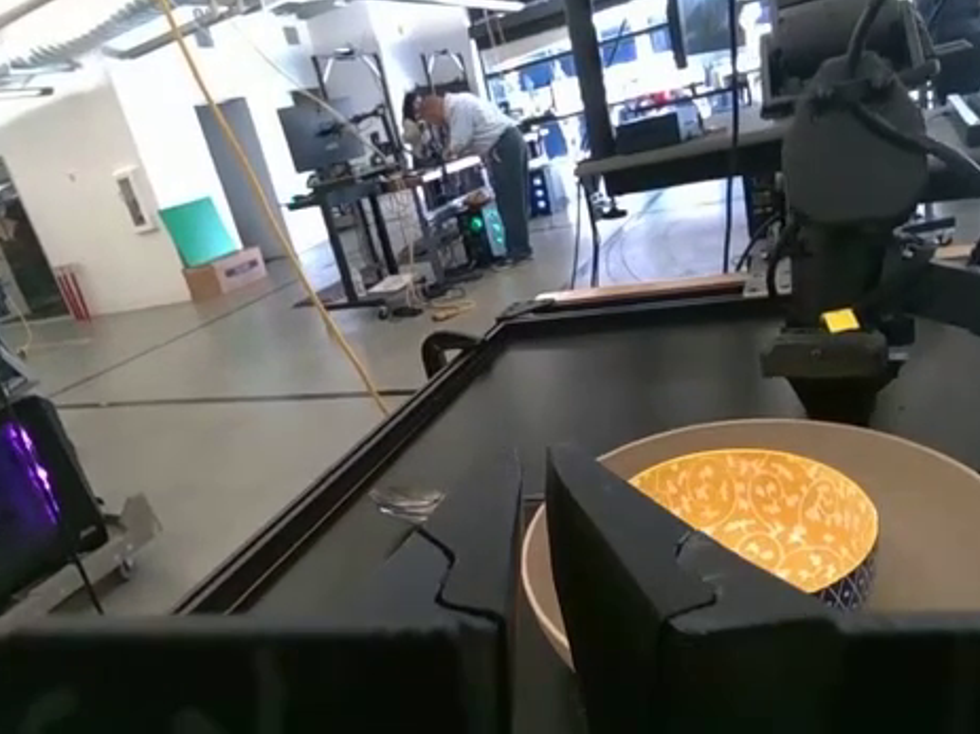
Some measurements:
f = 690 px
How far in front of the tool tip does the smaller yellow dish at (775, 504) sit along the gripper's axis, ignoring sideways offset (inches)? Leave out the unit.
7.4
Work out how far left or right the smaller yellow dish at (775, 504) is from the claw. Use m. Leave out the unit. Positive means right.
0.134
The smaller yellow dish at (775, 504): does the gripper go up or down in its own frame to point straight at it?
down
